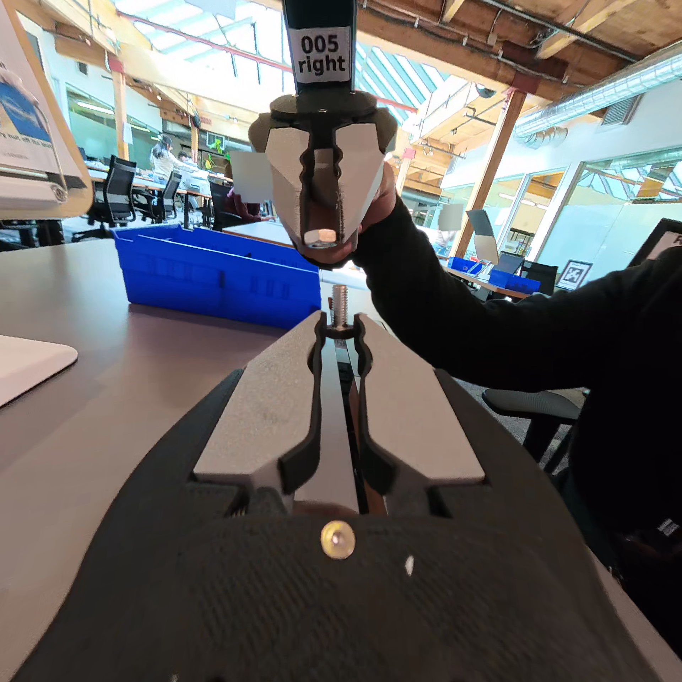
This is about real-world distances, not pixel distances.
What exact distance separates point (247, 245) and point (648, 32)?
4924mm

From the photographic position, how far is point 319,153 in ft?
0.65

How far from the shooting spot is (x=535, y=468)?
0.215 ft

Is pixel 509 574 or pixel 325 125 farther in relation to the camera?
pixel 325 125

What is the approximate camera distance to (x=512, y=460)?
0.07 m

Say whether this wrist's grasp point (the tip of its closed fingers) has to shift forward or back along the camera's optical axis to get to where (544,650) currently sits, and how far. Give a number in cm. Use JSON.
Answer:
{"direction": "back", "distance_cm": 11.3}

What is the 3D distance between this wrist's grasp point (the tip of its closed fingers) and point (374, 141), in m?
0.10

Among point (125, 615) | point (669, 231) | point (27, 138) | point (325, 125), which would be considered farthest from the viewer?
point (669, 231)

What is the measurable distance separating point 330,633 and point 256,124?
0.764ft

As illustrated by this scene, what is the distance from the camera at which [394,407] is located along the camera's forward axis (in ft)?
0.26

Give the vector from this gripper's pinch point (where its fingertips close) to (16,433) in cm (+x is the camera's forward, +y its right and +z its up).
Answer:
(4.4, -22.3, -7.9)

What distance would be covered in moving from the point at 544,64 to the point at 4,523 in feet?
17.68

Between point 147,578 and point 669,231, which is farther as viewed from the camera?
point 669,231

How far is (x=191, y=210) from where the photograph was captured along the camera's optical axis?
15.712 ft

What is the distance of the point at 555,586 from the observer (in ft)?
0.15

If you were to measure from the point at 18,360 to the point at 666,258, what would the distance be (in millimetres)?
668

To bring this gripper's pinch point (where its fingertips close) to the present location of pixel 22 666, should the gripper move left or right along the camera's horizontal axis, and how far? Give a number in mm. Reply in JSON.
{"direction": "left", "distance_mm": 44}

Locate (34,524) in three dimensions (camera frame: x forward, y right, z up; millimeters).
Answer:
(152, -163, -98)

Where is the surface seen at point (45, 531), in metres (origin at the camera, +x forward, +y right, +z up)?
(0.151, -0.155, -0.100)

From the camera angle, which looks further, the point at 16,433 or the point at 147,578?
the point at 16,433

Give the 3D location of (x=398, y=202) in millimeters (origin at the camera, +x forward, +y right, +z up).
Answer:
(274, 55, 133)

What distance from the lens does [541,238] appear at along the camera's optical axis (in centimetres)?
433.5

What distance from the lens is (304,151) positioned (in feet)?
0.51

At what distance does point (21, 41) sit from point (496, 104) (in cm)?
591.8

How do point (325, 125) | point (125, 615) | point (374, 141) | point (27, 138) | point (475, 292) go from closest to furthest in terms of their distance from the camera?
1. point (125, 615)
2. point (374, 141)
3. point (325, 125)
4. point (27, 138)
5. point (475, 292)

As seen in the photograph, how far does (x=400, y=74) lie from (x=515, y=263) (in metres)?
4.45

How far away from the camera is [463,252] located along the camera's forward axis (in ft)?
13.80
